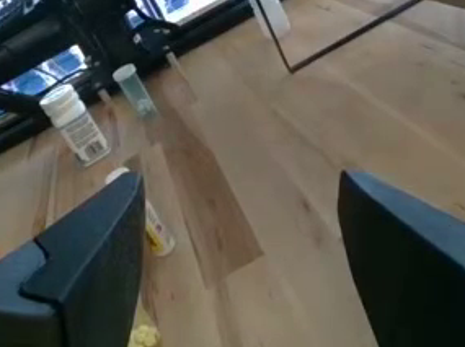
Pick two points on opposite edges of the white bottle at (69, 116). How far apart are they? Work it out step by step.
Actual size ~ 9.0 cm
Edge pixels: (52, 89), (97, 159)
Size in the image = sqrt((97 - 52)**2 + (159 - 89)**2) = 83 px
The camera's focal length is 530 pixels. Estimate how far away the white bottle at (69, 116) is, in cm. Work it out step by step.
Depth = focal length * actual size / size in the image = 530 * 9.0 / 83 = 57.5 cm
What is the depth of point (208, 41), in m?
0.752
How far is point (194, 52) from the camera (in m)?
0.737
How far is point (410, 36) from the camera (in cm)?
49.5
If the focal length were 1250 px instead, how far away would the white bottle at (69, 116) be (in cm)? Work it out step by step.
Depth = focal length * actual size / size in the image = 1250 * 9.0 / 83 = 135.5 cm
